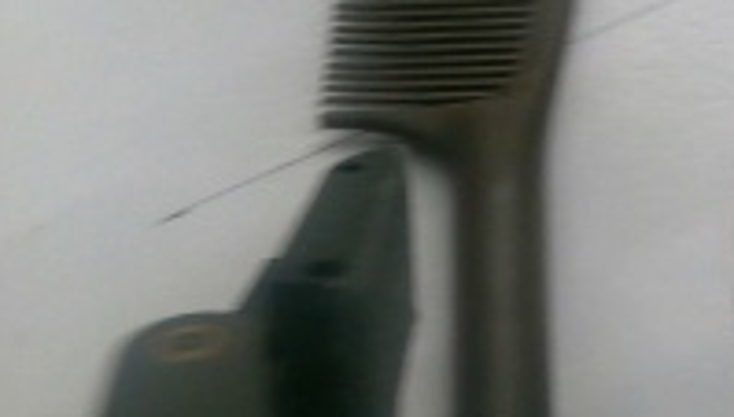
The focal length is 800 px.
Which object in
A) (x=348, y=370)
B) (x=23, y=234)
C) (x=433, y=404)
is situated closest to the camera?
(x=348, y=370)

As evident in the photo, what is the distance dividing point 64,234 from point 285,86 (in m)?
0.052

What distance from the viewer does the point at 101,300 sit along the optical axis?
0.166m

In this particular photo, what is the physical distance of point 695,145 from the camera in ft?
0.518

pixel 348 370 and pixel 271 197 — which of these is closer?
pixel 348 370

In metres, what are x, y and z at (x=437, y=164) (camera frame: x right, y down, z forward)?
(0.015, -0.009, 0.164)

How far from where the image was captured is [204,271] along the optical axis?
0.542ft

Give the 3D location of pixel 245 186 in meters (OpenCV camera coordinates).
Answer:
(-0.023, -0.004, 0.169)

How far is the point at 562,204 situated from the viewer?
0.158m

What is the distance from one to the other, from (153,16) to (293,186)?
0.047 m

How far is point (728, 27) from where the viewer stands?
0.164 m

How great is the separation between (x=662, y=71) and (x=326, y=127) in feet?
0.231

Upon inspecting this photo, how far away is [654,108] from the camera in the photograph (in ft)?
0.529

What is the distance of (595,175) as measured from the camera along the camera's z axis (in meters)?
0.159

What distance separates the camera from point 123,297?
0.166 m

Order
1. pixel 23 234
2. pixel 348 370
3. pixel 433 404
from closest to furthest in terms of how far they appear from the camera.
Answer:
1. pixel 348 370
2. pixel 433 404
3. pixel 23 234

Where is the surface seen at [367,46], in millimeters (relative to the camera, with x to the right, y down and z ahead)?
(1, -33, 172)

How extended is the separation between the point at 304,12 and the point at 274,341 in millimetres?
106

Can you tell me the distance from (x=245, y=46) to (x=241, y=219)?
3.7 centimetres

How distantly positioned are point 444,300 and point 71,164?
0.079 metres

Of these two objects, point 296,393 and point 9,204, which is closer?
point 296,393

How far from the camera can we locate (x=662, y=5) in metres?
0.167

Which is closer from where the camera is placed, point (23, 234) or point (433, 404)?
point (433, 404)
